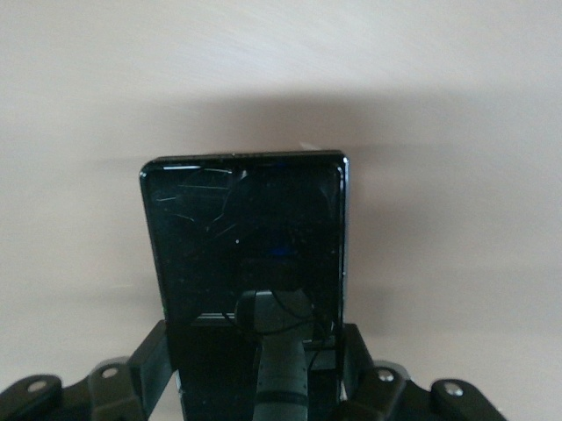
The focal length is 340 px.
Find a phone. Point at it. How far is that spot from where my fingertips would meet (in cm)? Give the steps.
Where the fingertips would meet: pixel (260, 335), depth ≈ 16.4 cm
Phone: pixel (247, 227), depth ≈ 11.7 cm
Ahead = object depth − fingertip depth = 11.7 − 16.4 = -4.7 cm
Right of the fingertips ≈ -0.2 cm
Down from the fingertips ≈ -5.4 cm
Straight-line distance = √(ahead² + right² + down²) = √((-4.7)² + (-0.2)² + (-5.4)²) = 7.2 cm
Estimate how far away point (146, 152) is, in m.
0.156
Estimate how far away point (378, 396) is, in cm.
9.9
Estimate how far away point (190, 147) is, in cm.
15.4
